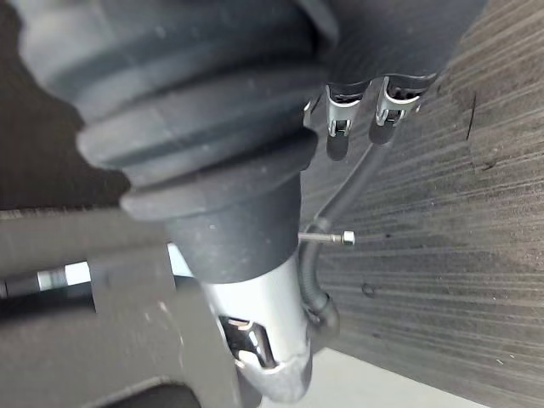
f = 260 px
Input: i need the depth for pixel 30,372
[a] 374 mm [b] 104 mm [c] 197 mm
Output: [b]
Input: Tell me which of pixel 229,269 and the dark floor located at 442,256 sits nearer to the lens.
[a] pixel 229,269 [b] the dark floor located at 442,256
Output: [a]
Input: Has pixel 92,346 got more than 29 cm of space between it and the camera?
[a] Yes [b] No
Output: [b]
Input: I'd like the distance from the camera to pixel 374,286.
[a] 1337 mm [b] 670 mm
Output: [b]
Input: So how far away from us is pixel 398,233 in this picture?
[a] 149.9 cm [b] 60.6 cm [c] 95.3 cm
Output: [b]
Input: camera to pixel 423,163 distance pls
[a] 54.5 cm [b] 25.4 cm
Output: [a]
